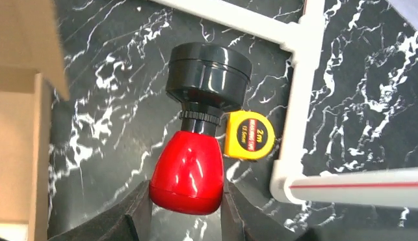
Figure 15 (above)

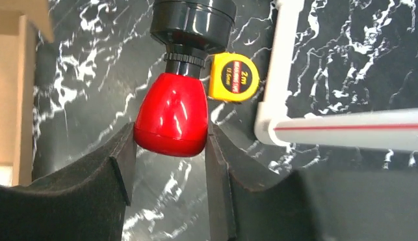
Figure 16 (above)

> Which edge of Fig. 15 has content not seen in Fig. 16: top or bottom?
Top
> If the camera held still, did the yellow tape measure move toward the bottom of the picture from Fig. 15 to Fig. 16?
No
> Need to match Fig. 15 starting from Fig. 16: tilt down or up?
Up
